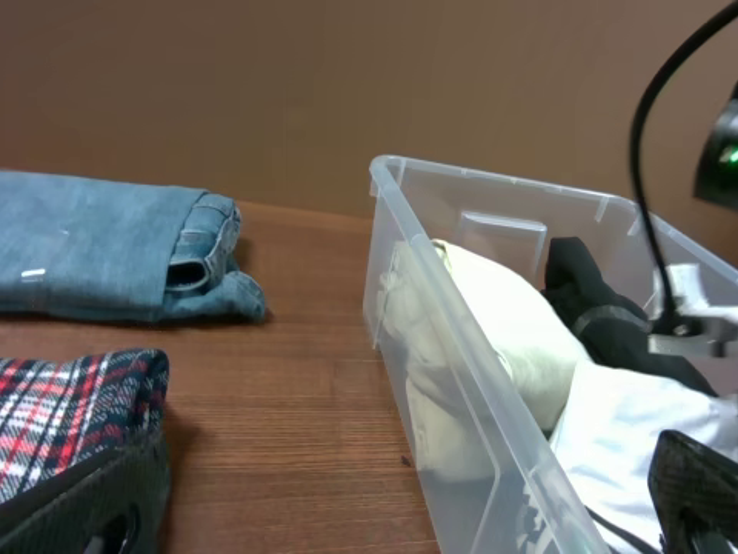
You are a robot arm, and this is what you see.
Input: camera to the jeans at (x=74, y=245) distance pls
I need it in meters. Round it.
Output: 0.38 meters.
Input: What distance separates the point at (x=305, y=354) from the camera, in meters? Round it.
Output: 0.38 meters.
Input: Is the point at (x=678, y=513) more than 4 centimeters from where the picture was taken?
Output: Yes.
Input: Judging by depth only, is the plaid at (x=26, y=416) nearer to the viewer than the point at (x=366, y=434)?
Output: Yes.
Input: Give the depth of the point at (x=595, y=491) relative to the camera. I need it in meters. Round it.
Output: 0.24 meters.
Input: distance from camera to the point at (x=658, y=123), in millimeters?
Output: 594 millimeters.
